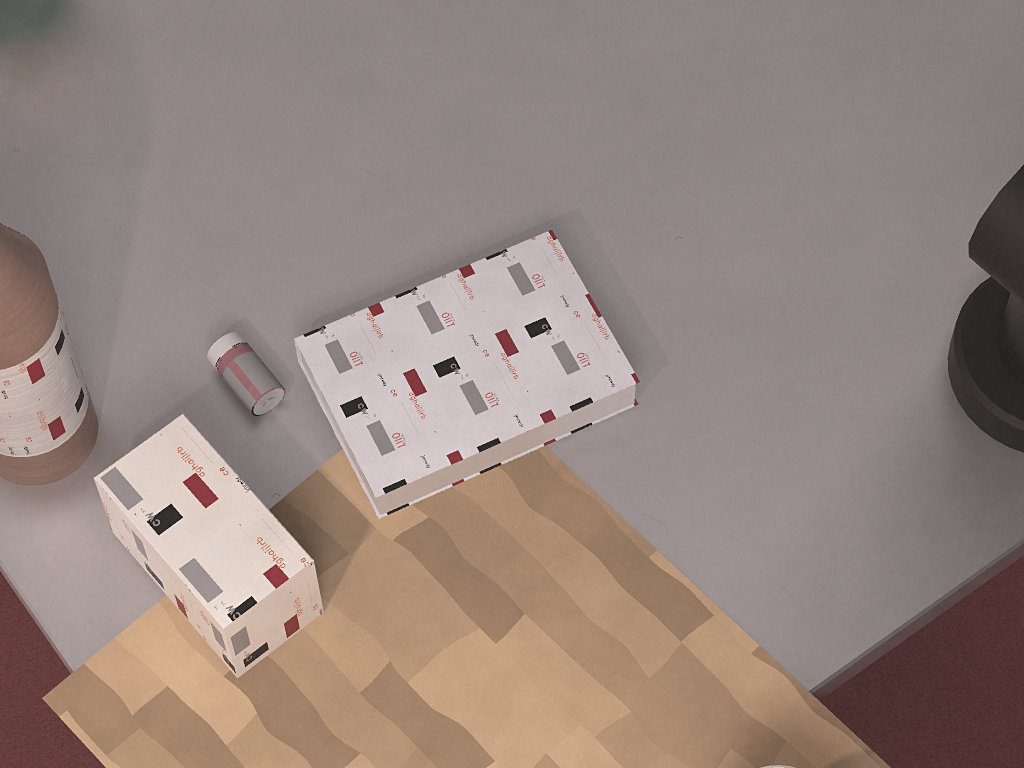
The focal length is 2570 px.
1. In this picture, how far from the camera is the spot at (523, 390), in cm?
159
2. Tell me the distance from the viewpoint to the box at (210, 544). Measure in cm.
149
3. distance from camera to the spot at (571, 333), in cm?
161
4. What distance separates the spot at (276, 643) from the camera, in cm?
154
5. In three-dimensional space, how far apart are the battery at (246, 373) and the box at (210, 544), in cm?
15
